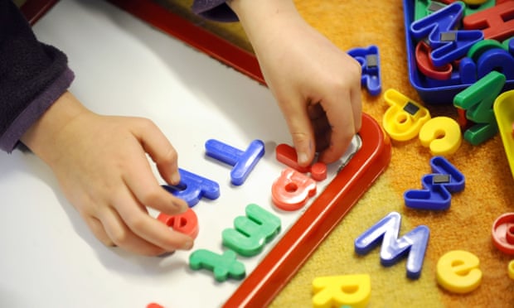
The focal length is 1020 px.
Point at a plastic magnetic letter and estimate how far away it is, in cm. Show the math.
Position in the image: (395, 243)
Endpoints: (363, 233), (424, 253)
Size in the image = √((424 - 363)² + (253 - 233)²) = 64 px
Actual size ≈ 3.7 cm
Distance from the camera = focal length · actual size / size in the image = 1020 · 3.7 / 64 = 59.0 cm
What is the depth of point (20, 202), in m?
0.638
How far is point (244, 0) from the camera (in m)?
0.647
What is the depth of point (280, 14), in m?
0.631
